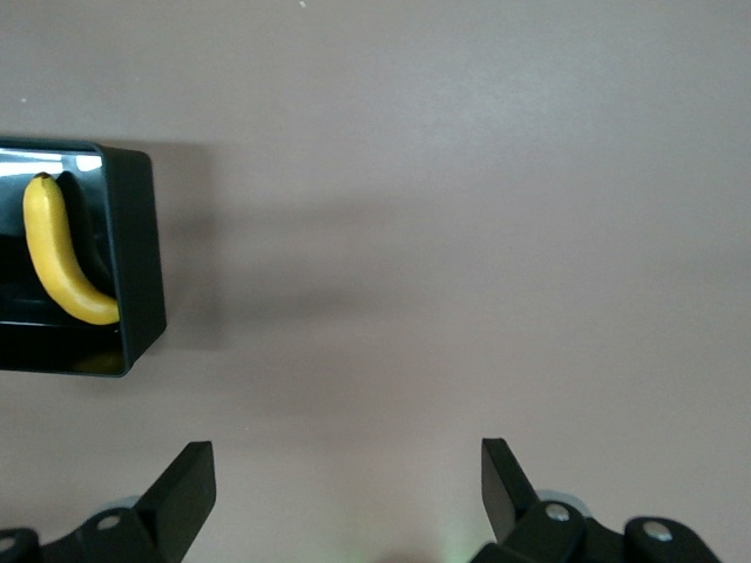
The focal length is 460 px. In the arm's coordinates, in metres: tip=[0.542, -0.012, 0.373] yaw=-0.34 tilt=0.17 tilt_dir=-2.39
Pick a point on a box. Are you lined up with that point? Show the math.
Box: pixel (106, 182)
Where the gripper would land: (391, 248)
Gap right in the image ≈ -0.265 m
Gap up in the image ≈ 0.082 m
Image right, in the arm's axes = (cos(yaw), sin(yaw)) = (cos(-0.34), sin(-0.34)) = (0.943, -0.333)
Image up, in the arm's axes = (-sin(yaw), cos(yaw)) = (0.333, 0.943)
Move = gap right * image right + gap up * image up = -0.265 * (0.943, -0.333) + 0.082 * (0.333, 0.943) = (-0.223, 0.166) m
Target = tip + move = (0.542, -0.012) + (-0.223, 0.166) = (0.319, 0.154) m
Distance to move = sqrt((-0.223)^2 + 0.166^2) = 0.278 m
Lined up (within 0.02 m)? 0.278 >= 0.02, so no
